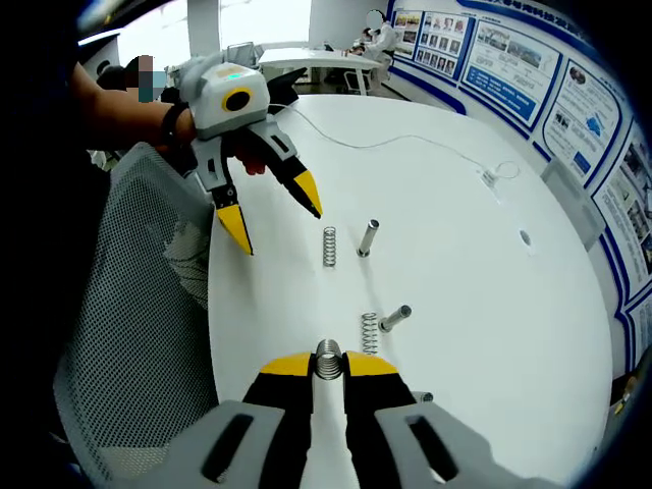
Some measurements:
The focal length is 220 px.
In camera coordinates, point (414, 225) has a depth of 306 millimetres.
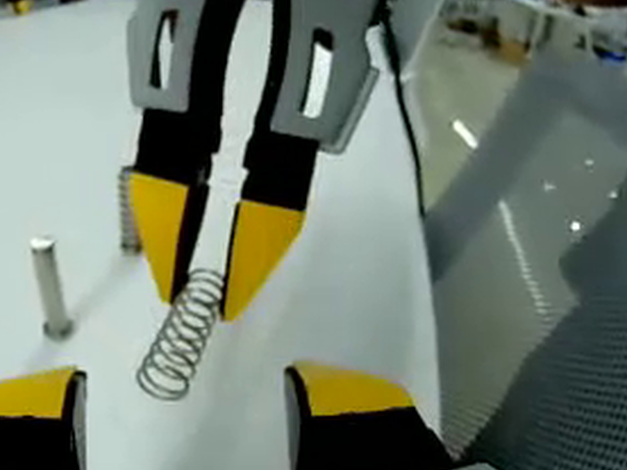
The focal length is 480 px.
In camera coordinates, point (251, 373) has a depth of 231 millimetres.
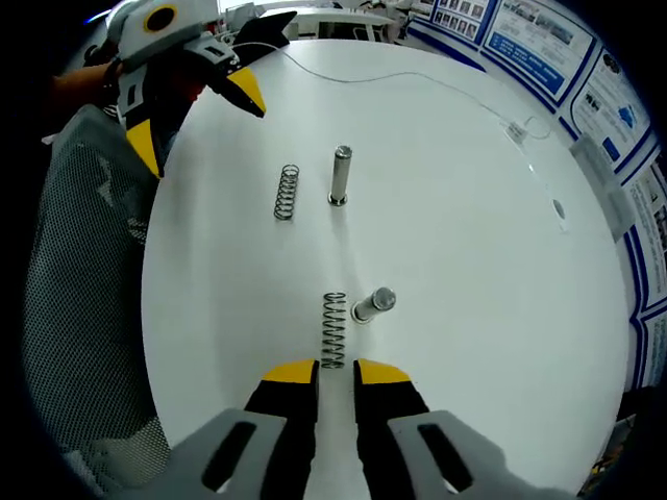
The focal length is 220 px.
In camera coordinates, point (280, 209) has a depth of 176 millimetres.
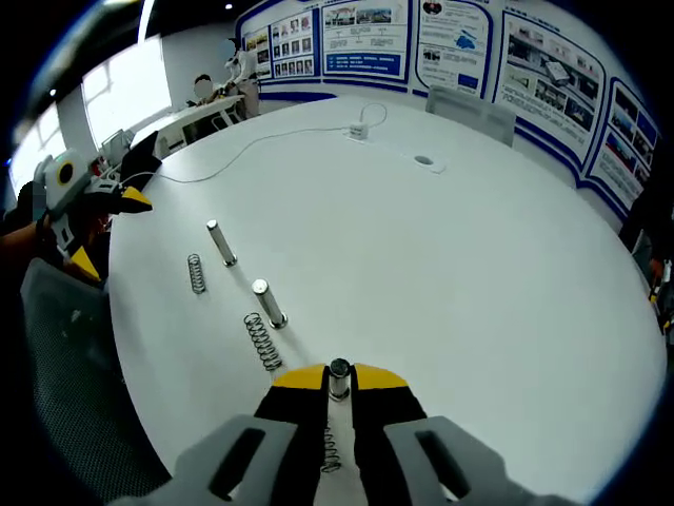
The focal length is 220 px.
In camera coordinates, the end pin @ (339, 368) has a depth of 115 millimetres.
